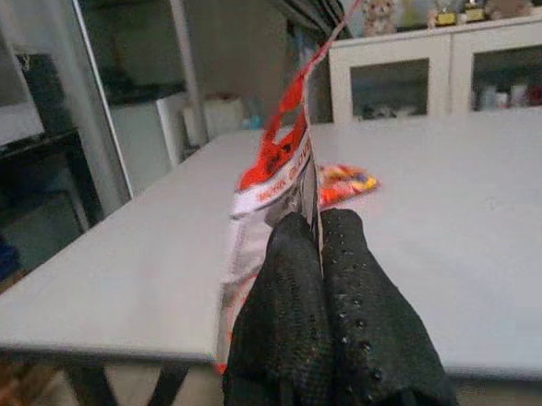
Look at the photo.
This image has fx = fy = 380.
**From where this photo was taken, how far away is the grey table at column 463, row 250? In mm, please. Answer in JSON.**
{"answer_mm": 322}

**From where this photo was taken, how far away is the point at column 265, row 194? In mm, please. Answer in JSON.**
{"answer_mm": 140}

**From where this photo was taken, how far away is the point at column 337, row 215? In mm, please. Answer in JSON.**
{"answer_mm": 92}

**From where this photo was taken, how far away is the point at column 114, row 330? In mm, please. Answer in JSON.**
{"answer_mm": 299}

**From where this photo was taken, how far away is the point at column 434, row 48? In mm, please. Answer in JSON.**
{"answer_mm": 1071}

